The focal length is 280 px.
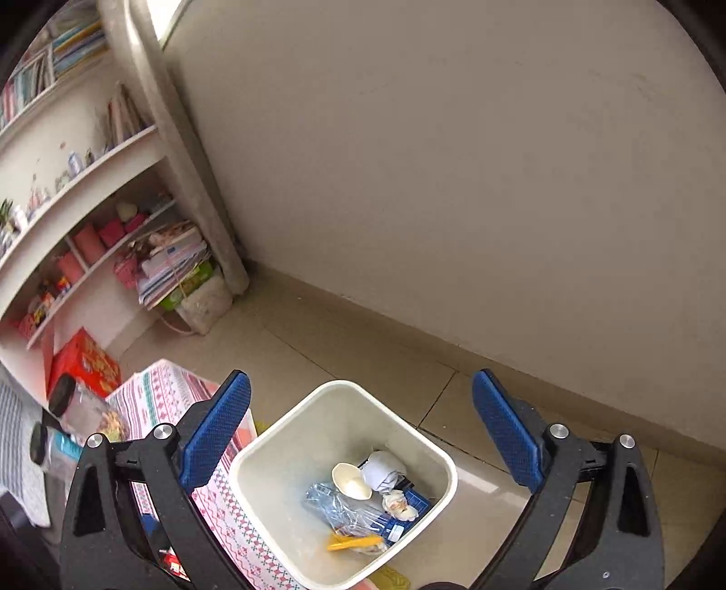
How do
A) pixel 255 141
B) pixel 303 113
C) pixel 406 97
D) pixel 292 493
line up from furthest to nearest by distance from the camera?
1. pixel 255 141
2. pixel 303 113
3. pixel 292 493
4. pixel 406 97

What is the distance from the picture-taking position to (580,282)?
29.5 cm

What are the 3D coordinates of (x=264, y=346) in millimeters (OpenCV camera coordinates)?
(-306, 155, 818)

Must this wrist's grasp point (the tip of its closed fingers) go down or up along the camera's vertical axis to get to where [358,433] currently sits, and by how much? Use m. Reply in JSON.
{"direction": "down", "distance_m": 0.192}

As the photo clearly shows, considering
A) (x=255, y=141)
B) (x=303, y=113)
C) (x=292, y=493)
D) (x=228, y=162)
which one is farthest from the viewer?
(x=228, y=162)

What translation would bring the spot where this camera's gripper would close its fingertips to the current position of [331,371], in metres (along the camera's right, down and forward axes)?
(-0.082, 0.155, 0.569)

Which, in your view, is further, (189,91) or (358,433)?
(189,91)

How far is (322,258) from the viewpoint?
27.72 inches

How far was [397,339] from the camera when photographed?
2.299 feet

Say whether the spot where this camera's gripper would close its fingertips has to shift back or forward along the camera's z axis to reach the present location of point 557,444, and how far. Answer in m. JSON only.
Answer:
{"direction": "back", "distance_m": 0.073}

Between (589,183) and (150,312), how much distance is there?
1548 millimetres

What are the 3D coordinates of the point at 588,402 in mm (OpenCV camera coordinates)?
(435, 206, 378)

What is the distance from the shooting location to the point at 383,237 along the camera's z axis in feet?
1.681

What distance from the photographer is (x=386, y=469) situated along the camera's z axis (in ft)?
1.284

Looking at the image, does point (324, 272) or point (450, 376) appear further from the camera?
point (324, 272)

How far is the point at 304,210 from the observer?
620mm

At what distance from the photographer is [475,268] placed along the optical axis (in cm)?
41.6

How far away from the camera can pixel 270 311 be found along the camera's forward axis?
3.061ft

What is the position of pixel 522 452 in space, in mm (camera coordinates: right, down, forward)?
(47, 46, 62)

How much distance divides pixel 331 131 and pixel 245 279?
727 millimetres

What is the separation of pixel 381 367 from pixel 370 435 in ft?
0.852

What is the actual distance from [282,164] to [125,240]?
782mm

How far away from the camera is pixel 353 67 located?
309mm

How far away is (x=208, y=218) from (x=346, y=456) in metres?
0.829

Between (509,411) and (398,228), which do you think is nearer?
(509,411)

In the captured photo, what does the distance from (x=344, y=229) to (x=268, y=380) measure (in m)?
0.456

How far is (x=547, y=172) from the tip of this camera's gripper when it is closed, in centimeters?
30.4
